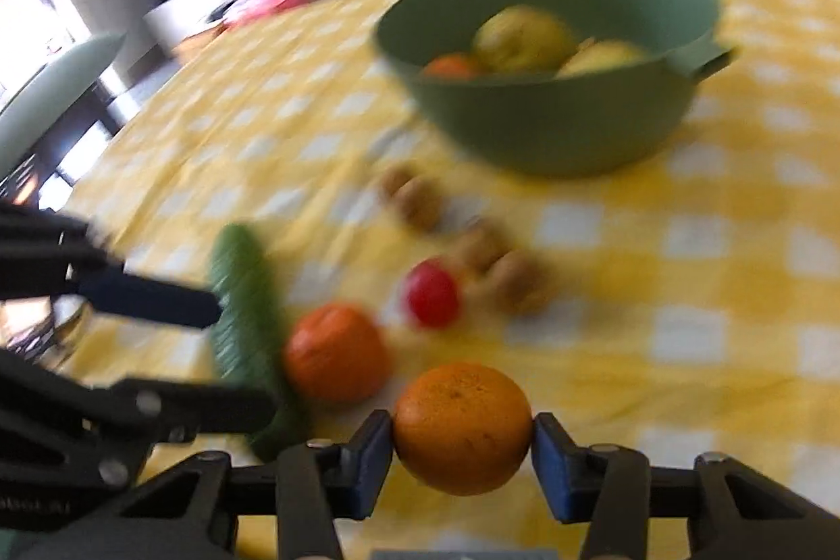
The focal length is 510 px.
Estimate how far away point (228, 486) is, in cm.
8.4
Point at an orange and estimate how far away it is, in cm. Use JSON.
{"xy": [462, 427], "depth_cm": 13.2}
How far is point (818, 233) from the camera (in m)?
0.206
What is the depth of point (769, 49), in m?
0.304
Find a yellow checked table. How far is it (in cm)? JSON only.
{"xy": [809, 282], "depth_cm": 19.3}
